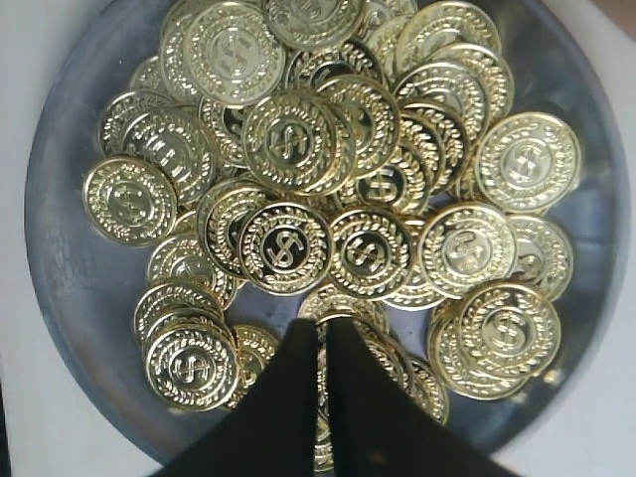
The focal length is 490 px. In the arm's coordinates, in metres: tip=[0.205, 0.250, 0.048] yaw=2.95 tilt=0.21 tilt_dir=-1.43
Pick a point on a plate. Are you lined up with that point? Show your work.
Plate: at (80, 287)
Where the gripper would land: (328, 293)
Error right in the image ≈ -0.086 m
Error up in the image ≈ 0.000 m
Image right, in the arm's axes = (cos(yaw), sin(yaw)) = (cos(2.95), sin(2.95)) = (-0.982, 0.190)
Image up, in the arm's axes = (-sin(yaw), cos(yaw)) = (-0.190, -0.982)
Move = error right × image right + error up × image up = -0.086 × (-0.982, 0.190) + 0.000 × (-0.190, -0.982) = (0.084, -0.016) m
Target = tip + move = (0.205, 0.250) + (0.084, -0.016) = (0.289, 0.234) m
Length of the move = √(0.084² + (-0.016)²) = 0.086 m
Lined up (within 0.02 m)? 0.086 ≥ 0.02, so no
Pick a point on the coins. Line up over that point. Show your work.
Coins: at (287, 247)
Where the gripper would land: (328, 293)
Error right in the image ≈ -0.013 m
Error up in the image ≈ 0.017 m
Image right, in the arm's axes = (cos(yaw), sin(yaw)) = (cos(2.95), sin(2.95)) = (-0.982, 0.190)
Image up, in the arm's axes = (-sin(yaw), cos(yaw)) = (-0.190, -0.982)
Move = error right × image right + error up × image up = -0.013 × (-0.982, 0.190) + 0.017 × (-0.190, -0.982) = (0.010, -0.019) m
Target = tip + move = (0.205, 0.250) + (0.010, -0.019) = (0.215, 0.231) m
Length of the move = √(0.010² + (-0.019)²) = 0.021 m
Lined up before the move (within 0.02 m)? 0.021 ≥ 0.02, so no
